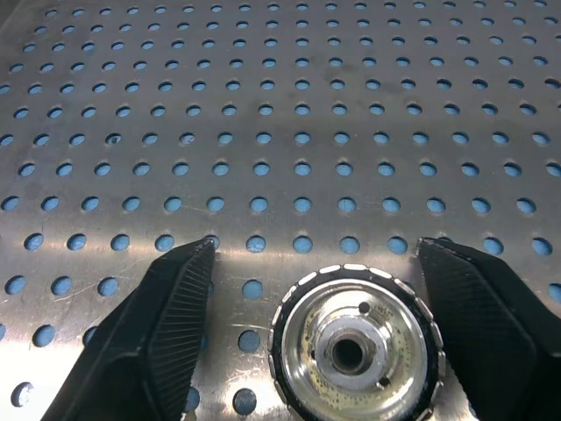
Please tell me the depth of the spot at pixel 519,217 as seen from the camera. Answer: 12.2 cm
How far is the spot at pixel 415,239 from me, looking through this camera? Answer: 11.7 cm
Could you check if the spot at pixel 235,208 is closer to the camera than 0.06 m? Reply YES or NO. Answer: NO
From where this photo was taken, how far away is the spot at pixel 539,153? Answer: 13.6 cm
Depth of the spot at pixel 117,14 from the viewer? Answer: 19.3 cm
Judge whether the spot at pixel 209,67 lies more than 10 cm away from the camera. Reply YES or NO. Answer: YES
